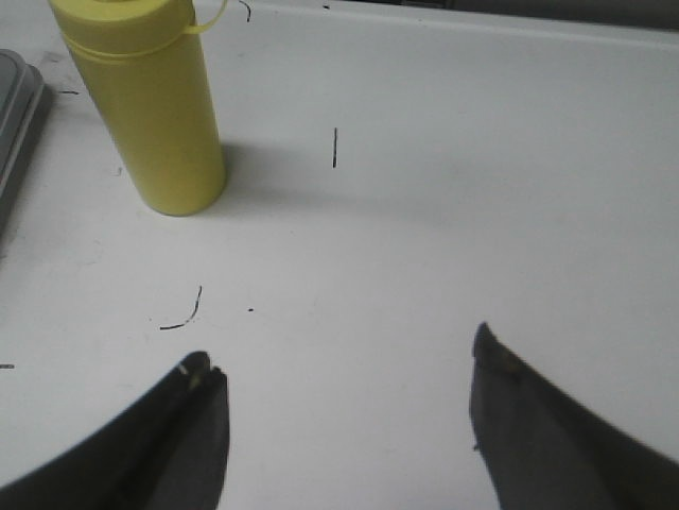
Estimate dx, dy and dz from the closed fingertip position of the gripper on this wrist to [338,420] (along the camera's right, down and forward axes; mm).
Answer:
(-1, 73, 194)

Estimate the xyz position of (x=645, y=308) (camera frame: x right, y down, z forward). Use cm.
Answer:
(21.0, 4.5, 35.7)

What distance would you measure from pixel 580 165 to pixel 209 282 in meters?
0.296

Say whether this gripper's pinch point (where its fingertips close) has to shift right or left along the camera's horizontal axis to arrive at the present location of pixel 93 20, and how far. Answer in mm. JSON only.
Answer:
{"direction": "left", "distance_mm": 105}

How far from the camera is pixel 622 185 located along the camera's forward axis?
40.6cm

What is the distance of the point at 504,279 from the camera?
0.361 m

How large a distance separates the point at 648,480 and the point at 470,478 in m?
0.262

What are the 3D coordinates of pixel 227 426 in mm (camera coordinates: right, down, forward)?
(-24, 40, 116)

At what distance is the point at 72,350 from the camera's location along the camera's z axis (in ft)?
1.043

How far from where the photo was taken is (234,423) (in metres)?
0.306

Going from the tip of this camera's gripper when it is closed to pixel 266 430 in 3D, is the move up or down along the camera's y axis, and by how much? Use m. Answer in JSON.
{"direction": "down", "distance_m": 0.077}

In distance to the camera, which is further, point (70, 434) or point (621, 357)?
point (621, 357)

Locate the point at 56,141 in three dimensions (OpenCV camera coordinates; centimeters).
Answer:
(-20.4, -7.3, 38.4)

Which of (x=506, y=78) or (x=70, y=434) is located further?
(x=506, y=78)

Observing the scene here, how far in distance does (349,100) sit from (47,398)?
298 mm

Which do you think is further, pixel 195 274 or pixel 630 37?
pixel 630 37

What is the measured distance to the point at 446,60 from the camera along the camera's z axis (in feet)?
1.492

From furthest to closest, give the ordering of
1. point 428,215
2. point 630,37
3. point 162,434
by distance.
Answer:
1. point 630,37
2. point 428,215
3. point 162,434

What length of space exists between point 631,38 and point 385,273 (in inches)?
13.26

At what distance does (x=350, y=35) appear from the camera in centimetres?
46.0

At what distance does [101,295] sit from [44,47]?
0.747ft

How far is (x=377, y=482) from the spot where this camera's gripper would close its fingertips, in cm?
20.8

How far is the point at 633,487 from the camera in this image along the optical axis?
6.3 centimetres

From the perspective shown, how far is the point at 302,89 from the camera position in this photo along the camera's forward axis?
0.427 meters

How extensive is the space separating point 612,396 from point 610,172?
0.581ft

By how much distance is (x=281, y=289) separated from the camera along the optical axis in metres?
0.346

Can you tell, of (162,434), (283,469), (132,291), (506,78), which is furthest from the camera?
(506,78)
